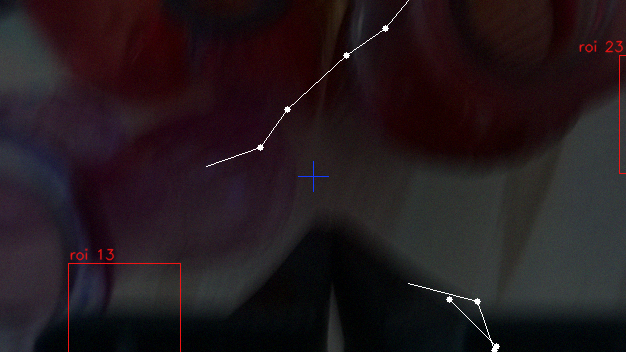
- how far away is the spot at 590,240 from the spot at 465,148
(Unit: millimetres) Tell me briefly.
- roughly 222 millimetres
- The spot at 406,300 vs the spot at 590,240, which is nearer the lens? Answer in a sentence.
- The closer one is the spot at 406,300.
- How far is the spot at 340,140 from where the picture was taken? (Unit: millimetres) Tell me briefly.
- 229 millimetres.
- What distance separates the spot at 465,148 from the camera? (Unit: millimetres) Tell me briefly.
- Somewhere near 70 millimetres.
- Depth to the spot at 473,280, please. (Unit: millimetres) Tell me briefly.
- Looks like 234 millimetres.
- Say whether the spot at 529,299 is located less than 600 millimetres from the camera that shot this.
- Yes
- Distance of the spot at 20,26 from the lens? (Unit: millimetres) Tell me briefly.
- 225 millimetres or so.
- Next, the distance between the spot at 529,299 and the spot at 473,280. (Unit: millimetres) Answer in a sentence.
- They're about 38 millimetres apart.
